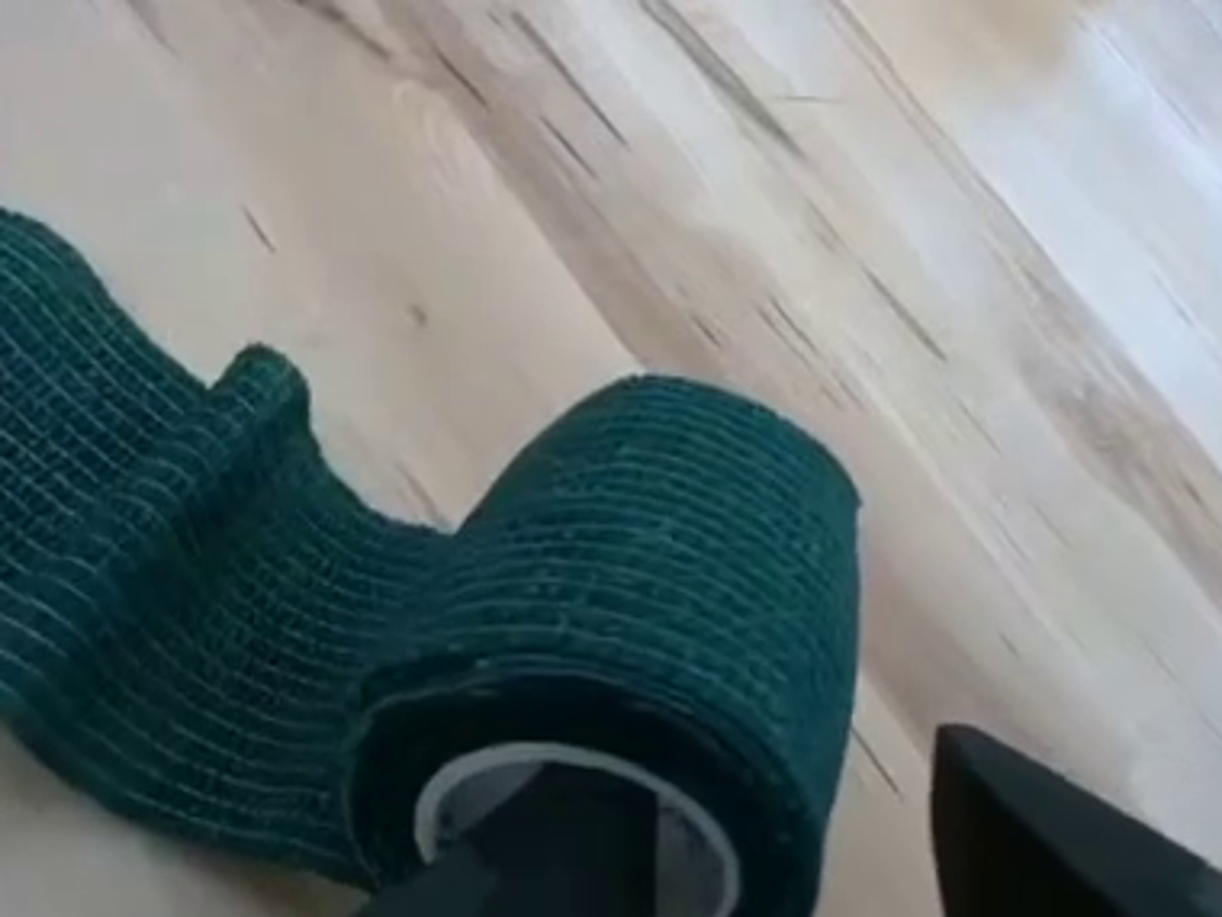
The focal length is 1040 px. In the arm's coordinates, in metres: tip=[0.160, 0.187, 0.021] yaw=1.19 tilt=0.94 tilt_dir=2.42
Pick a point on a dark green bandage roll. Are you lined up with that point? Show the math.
Dark green bandage roll: at (65, 522)
Spot straight below the gripper: (802, 756)
Offset right in the picture ≈ -0.077 m
Offset up in the picture ≈ 0.026 m
Picture right, in the arm's axes = (cos(yaw), sin(yaw)) = (cos(1.19), sin(1.19)) = (0.372, 0.928)
Picture up, in the arm's axes = (-sin(yaw), cos(yaw)) = (-0.928, 0.372)
Move = offset right * picture right + offset up * picture up = -0.077 * (0.372, 0.928) + 0.026 * (-0.928, 0.372) = (-0.053, -0.062) m
Target = tip + move = (0.160, 0.187) + (-0.053, -0.062) = (0.107, 0.125) m
Length of the move = sqrt((-0.053)^2 + (-0.062)^2) = 0.082 m
Lined up (within 0.02 m)? 0.082 >= 0.02, so no
